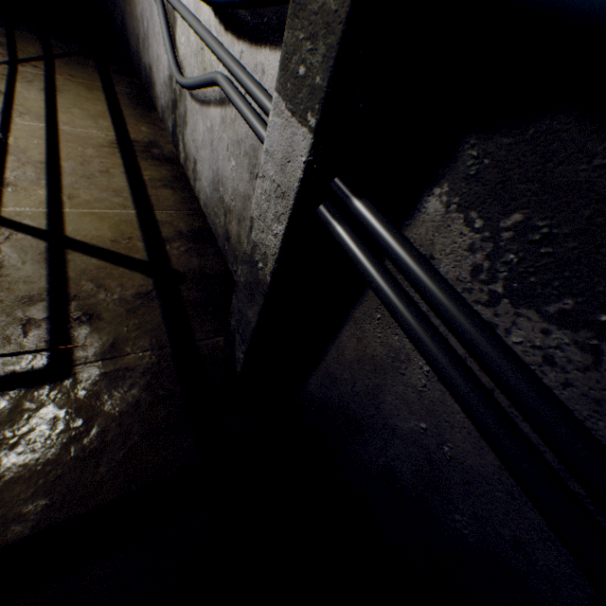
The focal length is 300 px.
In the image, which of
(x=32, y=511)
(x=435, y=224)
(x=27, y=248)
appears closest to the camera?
(x=435, y=224)

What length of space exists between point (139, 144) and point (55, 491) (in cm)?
295

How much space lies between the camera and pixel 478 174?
25.7 inches

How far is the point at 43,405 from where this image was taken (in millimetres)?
1276

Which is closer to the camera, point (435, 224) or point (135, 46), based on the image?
point (435, 224)

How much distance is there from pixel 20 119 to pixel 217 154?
1978 millimetres

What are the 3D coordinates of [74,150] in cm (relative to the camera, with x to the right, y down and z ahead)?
(-191, -128, 254)

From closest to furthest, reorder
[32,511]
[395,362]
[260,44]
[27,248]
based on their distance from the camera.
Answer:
[395,362]
[32,511]
[260,44]
[27,248]

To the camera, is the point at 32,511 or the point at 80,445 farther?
the point at 80,445

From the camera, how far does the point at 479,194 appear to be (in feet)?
2.16

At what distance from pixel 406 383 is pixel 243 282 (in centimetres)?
81

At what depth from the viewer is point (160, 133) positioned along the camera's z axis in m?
3.20

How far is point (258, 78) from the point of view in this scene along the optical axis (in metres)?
1.41

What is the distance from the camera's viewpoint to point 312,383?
142 cm

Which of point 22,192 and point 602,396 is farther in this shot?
point 22,192

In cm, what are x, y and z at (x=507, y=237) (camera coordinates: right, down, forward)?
(42, -14, 63)

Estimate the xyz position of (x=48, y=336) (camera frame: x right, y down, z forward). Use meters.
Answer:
(-1.23, 0.16, 1.47)

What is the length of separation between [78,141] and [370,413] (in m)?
3.23

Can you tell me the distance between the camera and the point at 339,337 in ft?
3.89

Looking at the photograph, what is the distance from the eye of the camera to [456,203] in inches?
27.7

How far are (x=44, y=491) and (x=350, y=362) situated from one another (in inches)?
47.9

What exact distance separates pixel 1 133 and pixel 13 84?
1.03 meters

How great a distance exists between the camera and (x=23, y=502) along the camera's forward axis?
1.07 meters
